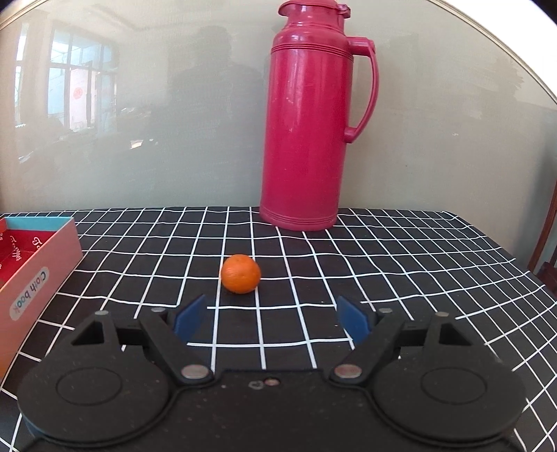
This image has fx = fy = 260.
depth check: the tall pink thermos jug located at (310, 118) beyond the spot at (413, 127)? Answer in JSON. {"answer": false}
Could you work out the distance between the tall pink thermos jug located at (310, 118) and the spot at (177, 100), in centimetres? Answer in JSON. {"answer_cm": 24.4}
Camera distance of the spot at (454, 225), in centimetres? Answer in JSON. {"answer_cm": 46.4}
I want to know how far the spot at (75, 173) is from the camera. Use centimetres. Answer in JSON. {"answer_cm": 41.8}
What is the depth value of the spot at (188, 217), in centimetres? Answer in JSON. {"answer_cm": 40.9}
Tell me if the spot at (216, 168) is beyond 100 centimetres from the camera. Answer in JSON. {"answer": false}
